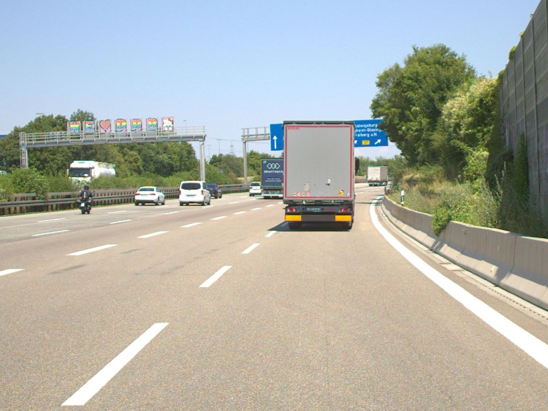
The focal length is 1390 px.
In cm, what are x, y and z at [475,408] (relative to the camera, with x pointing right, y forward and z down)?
(142, 976, 142)

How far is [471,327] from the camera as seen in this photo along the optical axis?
15.4m

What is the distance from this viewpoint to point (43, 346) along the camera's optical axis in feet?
45.2

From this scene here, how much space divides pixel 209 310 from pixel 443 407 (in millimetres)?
8134

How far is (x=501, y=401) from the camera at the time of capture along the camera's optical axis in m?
10.0

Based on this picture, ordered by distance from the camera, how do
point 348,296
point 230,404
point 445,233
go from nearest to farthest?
point 230,404 < point 348,296 < point 445,233

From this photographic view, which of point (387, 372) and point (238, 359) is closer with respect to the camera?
point (387, 372)

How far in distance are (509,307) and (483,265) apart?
7.88 meters

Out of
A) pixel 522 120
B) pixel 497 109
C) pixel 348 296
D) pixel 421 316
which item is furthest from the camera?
pixel 497 109

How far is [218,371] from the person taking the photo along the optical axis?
11.7 metres

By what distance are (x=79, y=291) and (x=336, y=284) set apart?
4147 mm

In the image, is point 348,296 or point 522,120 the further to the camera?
point 522,120

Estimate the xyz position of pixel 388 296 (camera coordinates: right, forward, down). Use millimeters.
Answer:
(1626, 19843, 1290)

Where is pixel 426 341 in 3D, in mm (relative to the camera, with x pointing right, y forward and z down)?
(1535, 13947, 1355)

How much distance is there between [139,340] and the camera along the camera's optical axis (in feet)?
46.8

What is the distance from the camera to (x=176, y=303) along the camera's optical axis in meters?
18.5

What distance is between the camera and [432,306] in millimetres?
18202

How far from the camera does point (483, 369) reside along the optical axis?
11.8 metres

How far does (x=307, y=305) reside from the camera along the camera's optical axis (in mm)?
18371

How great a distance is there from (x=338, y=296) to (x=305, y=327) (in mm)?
4140

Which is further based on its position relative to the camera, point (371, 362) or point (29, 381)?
point (371, 362)

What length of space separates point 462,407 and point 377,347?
370cm

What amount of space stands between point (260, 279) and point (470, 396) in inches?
524
